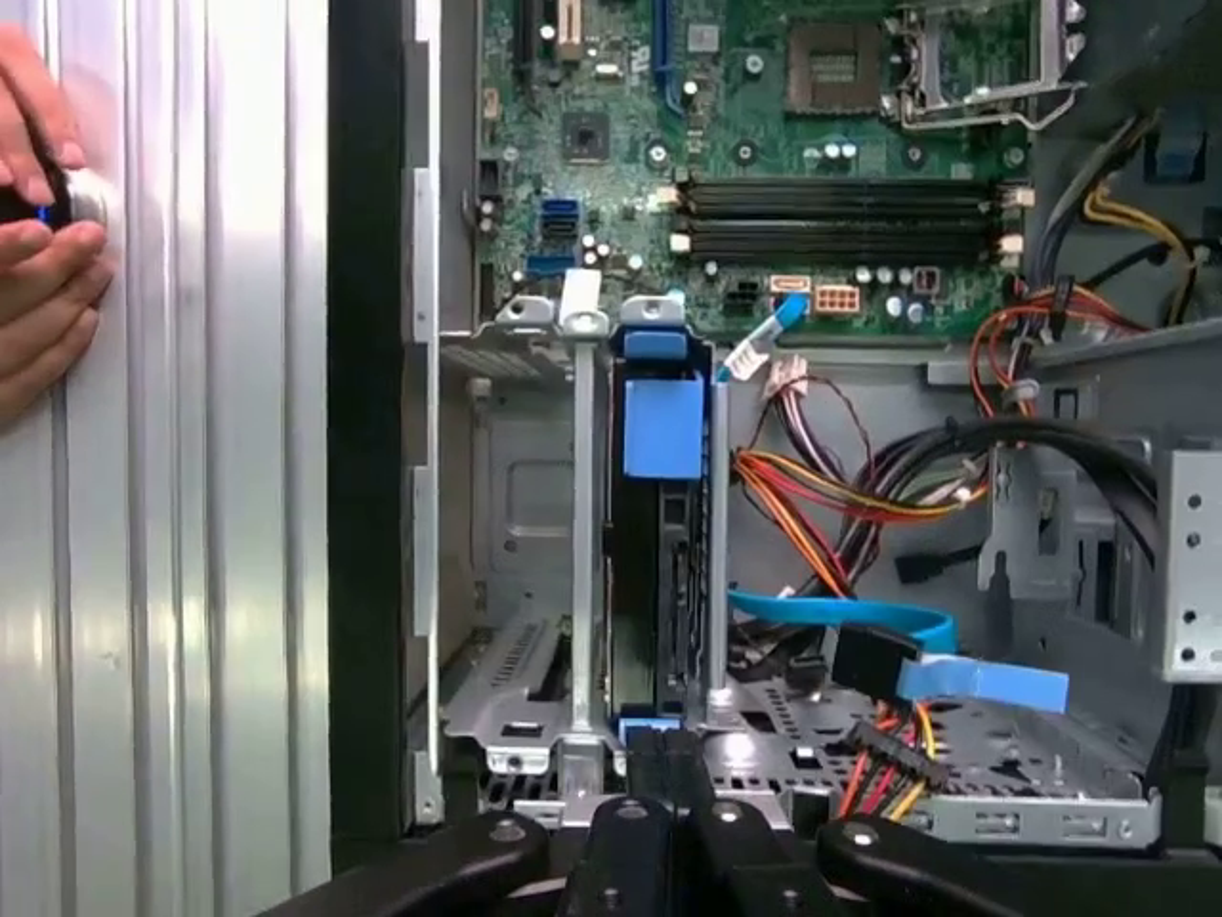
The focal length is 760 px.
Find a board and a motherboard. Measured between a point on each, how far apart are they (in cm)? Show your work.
Board: pixel (728, 42), depth ≈ 33.3 cm
Motherboard: pixel (718, 153), depth ≈ 33.5 cm
Gap in the image plane ≈ 4.9 cm
Depth gap = 33.5 - 33.3 = 0.2 cm
Total distance = sqrt(gap in the image plane^2 + depth gap^2) = sqrt(4.9^2 + 0.2^2) = 4.9 cm
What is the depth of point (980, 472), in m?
0.318
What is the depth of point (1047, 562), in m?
0.296
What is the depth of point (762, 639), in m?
0.292
